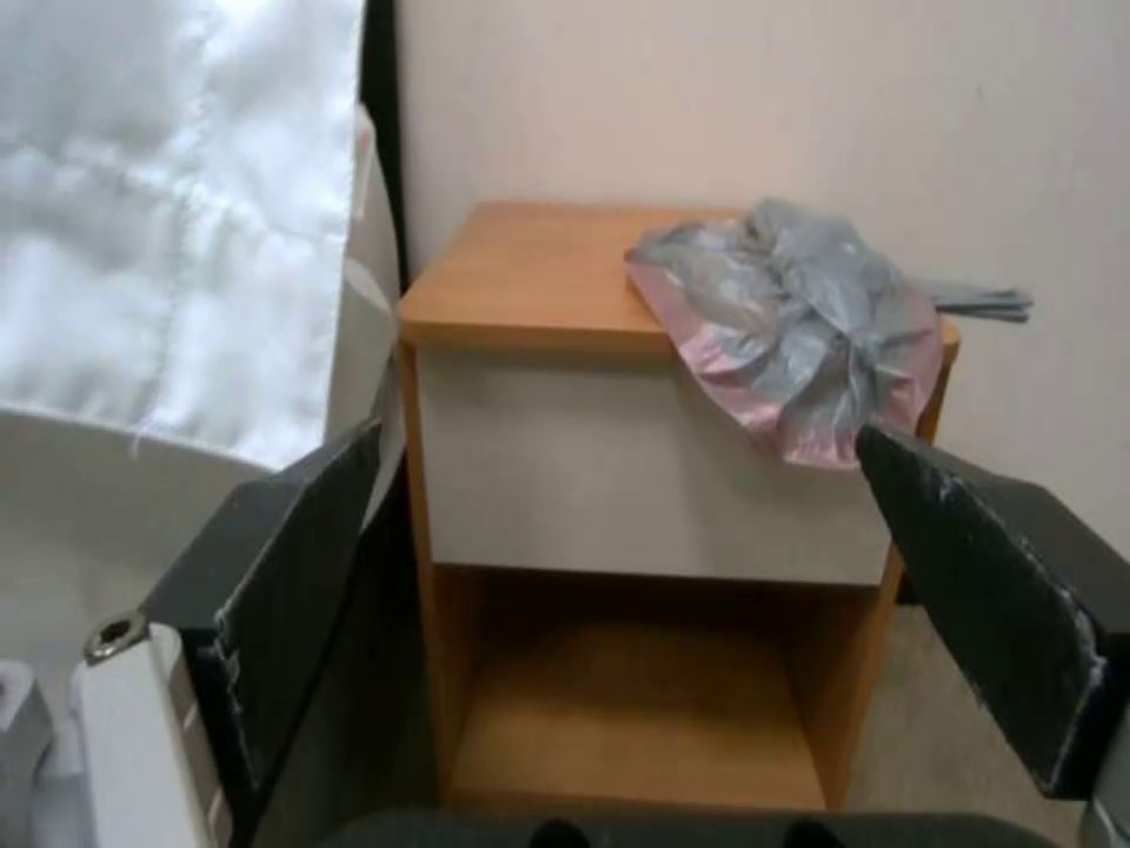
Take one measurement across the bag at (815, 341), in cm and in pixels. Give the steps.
Physical span ≈ 22.7 cm
Edges: (672, 227), (916, 422)
Apparent span = √((916 − 672)² + (422 − 227)²) = 312 px
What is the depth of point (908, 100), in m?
0.642
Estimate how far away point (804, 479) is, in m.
0.431
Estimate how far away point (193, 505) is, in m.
0.209
